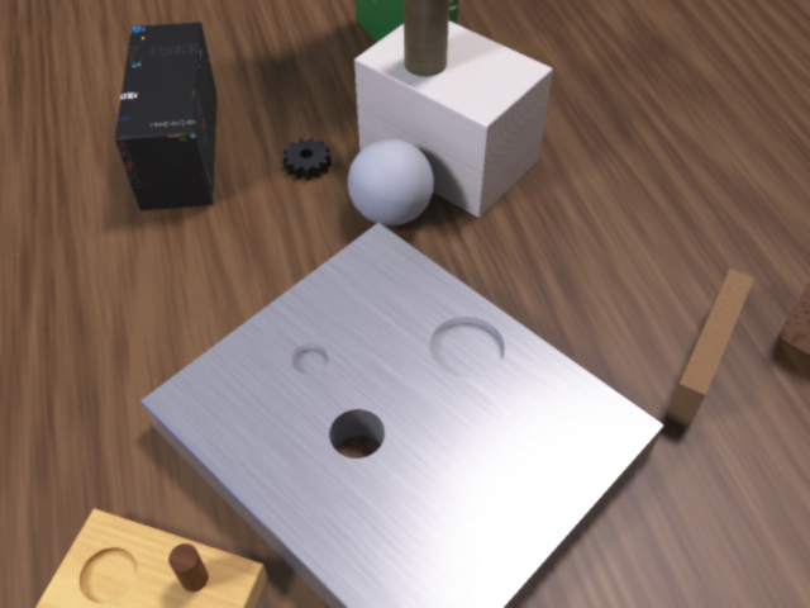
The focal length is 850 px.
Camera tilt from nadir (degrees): 38
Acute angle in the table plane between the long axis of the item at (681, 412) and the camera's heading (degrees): 30
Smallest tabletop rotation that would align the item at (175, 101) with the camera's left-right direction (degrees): 84
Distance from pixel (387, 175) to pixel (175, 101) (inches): 4.2
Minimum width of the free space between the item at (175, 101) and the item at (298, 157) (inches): 1.4
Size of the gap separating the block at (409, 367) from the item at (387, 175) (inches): 0.2
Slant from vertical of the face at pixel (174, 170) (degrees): 0
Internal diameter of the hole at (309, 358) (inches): 0.6
